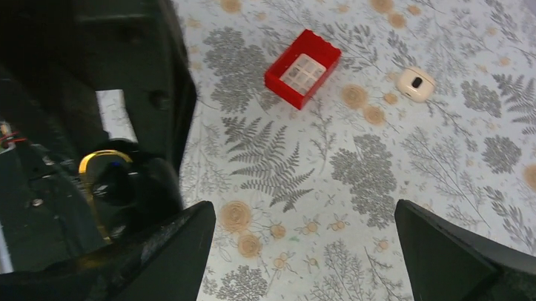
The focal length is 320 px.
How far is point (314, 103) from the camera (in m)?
0.46
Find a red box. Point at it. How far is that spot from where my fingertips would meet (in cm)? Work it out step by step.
Where the fingertips would meet: pixel (304, 208), depth ≈ 14.9 cm
Red box: pixel (310, 46), depth ≈ 46.6 cm
Forward = object depth - fingertip depth = 46.6 - 14.9 = 31.7 cm
Right of the fingertips ≈ 0.8 cm
Down from the fingertips ≈ -19.7 cm
Total distance = √(forward² + right² + down²) = √(31.7² + 0.8² + (-19.7)²) = 37.3 cm
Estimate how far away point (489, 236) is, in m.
0.43
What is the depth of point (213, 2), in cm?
49.5
